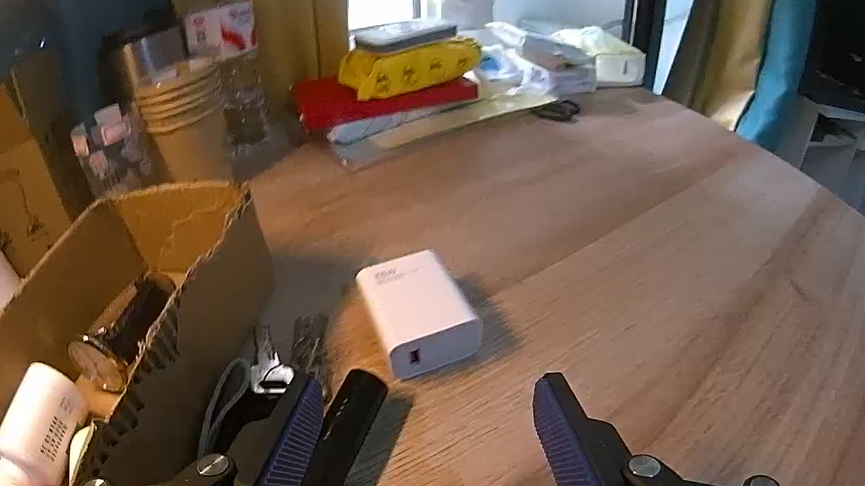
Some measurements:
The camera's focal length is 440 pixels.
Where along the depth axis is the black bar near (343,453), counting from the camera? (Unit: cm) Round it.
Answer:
Estimated at 16cm.
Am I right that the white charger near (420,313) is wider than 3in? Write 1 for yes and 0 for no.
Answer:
0
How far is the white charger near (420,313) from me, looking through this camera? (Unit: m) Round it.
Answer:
Looks like 0.20m.
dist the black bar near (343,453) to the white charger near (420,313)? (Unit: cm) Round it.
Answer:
Estimated: 7cm.
